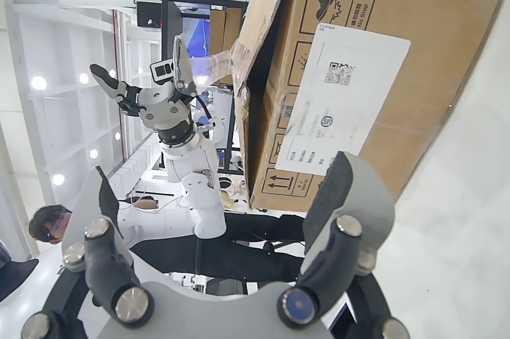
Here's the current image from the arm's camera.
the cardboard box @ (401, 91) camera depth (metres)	0.192
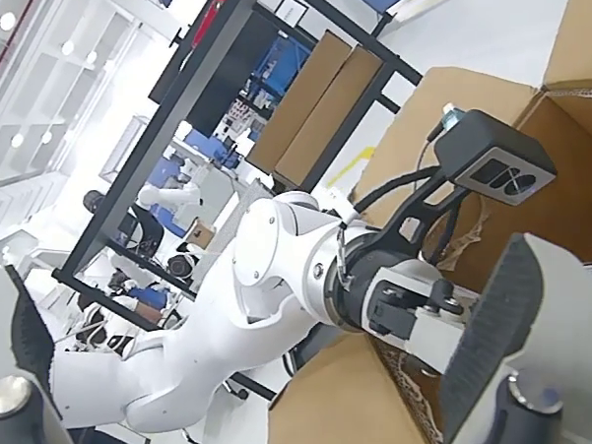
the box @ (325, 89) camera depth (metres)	0.959
